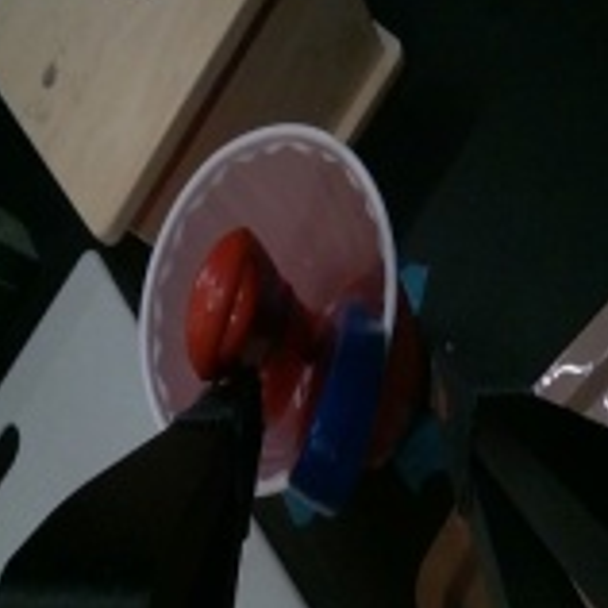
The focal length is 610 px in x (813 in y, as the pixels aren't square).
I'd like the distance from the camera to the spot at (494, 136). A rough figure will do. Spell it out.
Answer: thirty centimetres
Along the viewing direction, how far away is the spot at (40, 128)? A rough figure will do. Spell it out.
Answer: twenty-nine centimetres
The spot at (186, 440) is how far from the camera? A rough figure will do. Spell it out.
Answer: ten centimetres
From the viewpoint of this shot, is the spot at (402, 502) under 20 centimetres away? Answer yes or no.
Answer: no
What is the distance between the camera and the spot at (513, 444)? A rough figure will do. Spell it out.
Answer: ten centimetres
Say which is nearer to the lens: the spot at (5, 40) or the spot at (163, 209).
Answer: the spot at (163, 209)
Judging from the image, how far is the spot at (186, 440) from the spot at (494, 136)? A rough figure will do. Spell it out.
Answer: twenty-four centimetres
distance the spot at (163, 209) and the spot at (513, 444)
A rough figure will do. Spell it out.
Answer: twenty-one centimetres
